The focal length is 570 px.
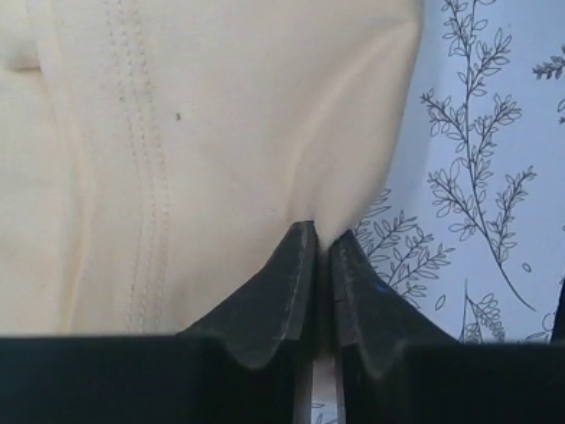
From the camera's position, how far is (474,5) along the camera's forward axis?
0.568 feet

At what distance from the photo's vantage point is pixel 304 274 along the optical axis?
4.39 inches

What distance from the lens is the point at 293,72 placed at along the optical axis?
145 millimetres

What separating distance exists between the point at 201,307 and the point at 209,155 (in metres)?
0.045

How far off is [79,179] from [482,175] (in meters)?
0.126

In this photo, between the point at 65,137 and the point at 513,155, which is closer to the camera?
the point at 65,137

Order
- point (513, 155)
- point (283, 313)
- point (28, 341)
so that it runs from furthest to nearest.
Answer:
point (513, 155), point (283, 313), point (28, 341)

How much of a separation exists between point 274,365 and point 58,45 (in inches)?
4.43

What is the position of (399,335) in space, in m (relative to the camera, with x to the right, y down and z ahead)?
(0.017, 0.017, 0.080)

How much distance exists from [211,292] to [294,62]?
68 mm

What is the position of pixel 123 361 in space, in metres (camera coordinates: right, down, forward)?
(-0.009, 0.009, 0.035)

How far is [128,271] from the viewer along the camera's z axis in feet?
0.540

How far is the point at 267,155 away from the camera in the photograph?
0.152 metres

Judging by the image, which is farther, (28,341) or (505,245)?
(505,245)

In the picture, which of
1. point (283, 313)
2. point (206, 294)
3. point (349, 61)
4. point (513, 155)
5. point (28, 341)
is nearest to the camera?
point (28, 341)

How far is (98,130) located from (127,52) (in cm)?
2.2

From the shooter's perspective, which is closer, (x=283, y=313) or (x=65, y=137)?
(x=283, y=313)

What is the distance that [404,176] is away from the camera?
183mm

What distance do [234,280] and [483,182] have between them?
90 mm

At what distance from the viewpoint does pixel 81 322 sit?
171 millimetres

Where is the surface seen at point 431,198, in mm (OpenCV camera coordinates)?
(50, -5, 186)

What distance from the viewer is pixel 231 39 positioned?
0.475 ft

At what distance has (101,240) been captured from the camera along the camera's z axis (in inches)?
6.41
